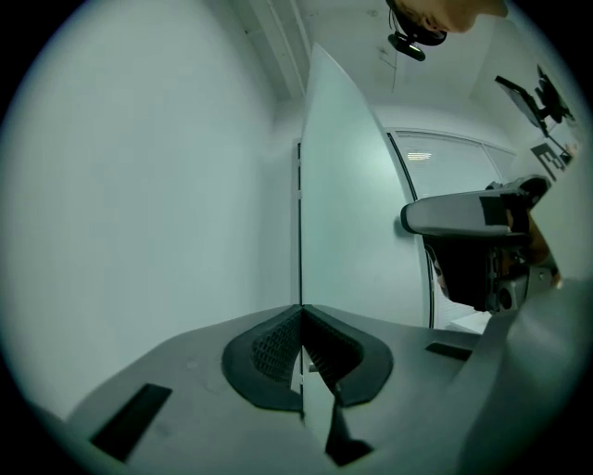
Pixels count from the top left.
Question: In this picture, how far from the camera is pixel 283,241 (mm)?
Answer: Approximately 1013 mm.

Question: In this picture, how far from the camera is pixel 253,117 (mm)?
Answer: Approximately 968 mm.

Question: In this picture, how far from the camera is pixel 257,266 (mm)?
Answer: Approximately 946 mm.

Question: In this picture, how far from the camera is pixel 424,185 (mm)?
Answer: Approximately 833 mm.

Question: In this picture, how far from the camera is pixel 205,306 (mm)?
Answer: Approximately 516 mm.

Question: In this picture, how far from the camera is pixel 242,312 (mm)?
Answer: Approximately 736 mm.

